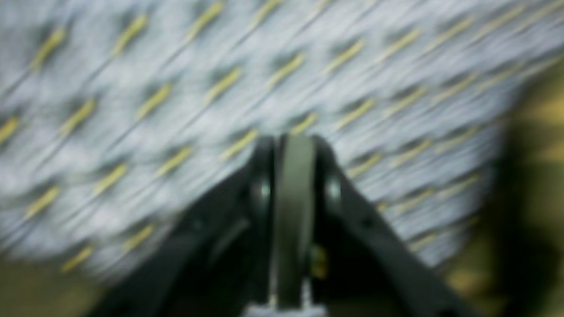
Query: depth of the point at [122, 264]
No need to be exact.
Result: 17 cm
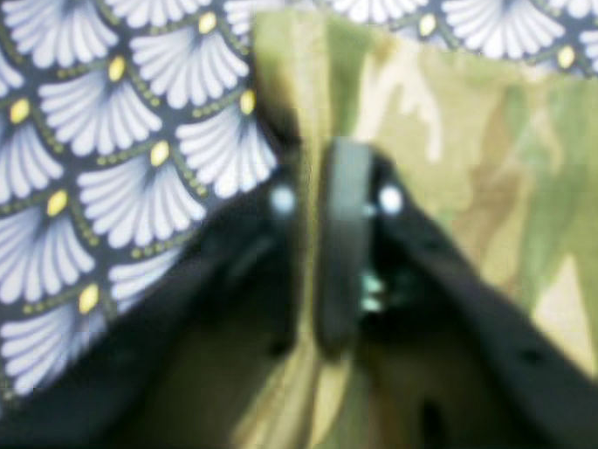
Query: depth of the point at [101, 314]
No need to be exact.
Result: 12 cm
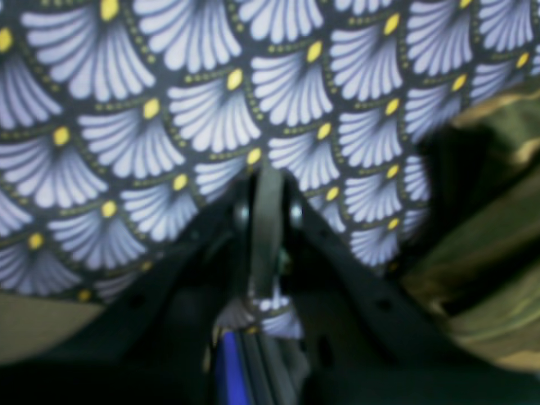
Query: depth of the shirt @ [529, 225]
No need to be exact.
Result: 13 cm
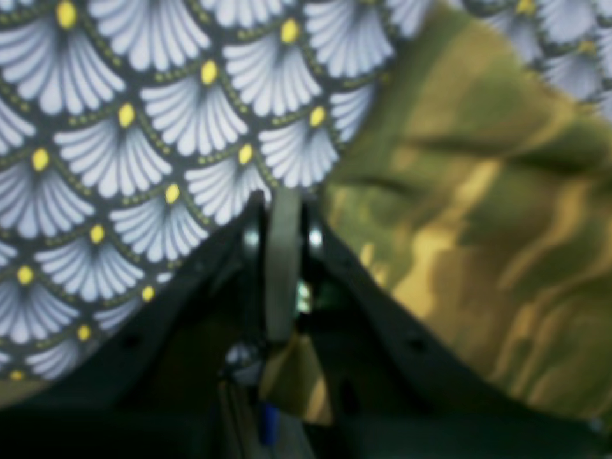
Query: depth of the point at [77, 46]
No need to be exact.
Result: 9 cm
